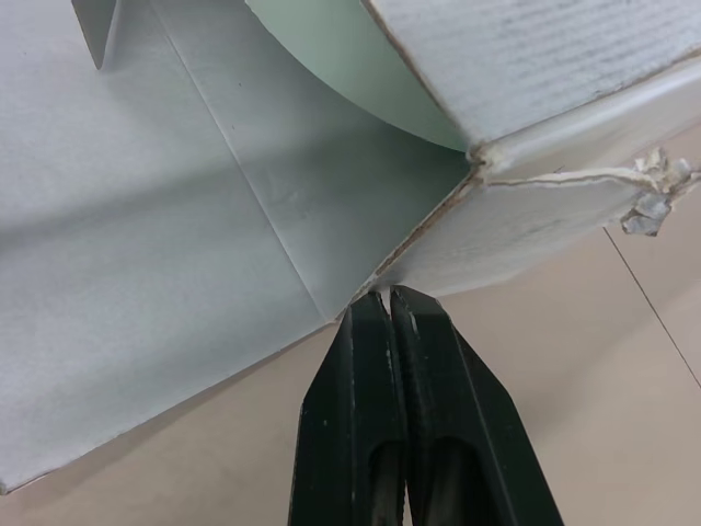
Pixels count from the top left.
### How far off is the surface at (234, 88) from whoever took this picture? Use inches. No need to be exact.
6 inches.

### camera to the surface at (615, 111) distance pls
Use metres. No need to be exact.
0.07 metres.

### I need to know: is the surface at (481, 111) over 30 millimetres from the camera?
Yep.

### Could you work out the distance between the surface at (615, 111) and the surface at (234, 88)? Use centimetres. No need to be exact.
12 centimetres.

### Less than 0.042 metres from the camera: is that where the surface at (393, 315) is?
Nope.

